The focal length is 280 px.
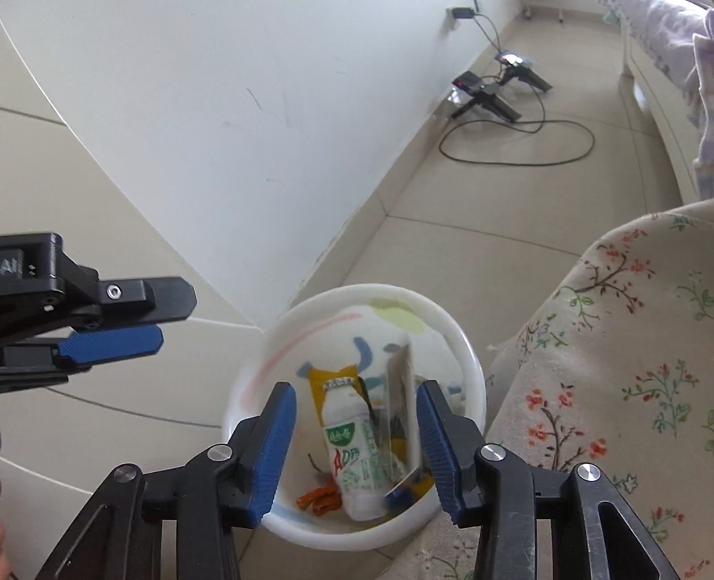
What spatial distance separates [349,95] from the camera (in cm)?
52.9

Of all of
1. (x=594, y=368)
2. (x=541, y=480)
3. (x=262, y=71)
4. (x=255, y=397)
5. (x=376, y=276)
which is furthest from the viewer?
(x=376, y=276)

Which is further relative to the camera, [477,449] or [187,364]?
[187,364]

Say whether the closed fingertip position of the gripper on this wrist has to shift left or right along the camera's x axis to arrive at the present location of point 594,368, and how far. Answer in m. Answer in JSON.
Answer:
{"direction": "right", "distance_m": 0.131}

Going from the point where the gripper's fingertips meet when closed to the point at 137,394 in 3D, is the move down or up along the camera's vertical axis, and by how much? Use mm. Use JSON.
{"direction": "down", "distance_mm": 72}

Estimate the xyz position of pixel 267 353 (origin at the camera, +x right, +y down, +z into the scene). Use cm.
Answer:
(-8.0, 5.1, 24.4)

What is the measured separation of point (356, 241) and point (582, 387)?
60.0 centimetres

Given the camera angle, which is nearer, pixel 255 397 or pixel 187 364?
pixel 255 397

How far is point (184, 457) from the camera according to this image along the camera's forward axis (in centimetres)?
29.0

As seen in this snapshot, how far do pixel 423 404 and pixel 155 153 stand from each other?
414 millimetres

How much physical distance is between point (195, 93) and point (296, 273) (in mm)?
387

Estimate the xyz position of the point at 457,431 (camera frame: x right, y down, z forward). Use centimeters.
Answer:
(3.2, 4.3, 8.0)

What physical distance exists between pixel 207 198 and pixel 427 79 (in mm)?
852

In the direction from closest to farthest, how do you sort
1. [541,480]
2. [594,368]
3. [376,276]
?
[541,480] < [594,368] < [376,276]

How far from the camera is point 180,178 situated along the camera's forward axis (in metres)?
0.321

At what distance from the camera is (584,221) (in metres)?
0.497

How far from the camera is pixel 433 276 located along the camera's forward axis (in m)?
0.577

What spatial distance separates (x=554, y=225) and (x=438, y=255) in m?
0.295

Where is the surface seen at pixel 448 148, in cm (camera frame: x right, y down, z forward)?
(30.9, -49.2, 82.7)

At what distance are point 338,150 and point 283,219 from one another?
20.5cm

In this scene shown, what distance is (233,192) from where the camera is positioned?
40.2cm

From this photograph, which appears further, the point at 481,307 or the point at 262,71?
the point at 481,307

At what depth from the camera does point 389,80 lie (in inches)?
23.88

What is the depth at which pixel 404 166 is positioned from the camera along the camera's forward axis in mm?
756

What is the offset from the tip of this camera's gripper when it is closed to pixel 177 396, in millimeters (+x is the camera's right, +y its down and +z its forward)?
(-218, 85, 154)

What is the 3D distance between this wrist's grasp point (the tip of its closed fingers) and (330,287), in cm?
51.4

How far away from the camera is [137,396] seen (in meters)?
0.234
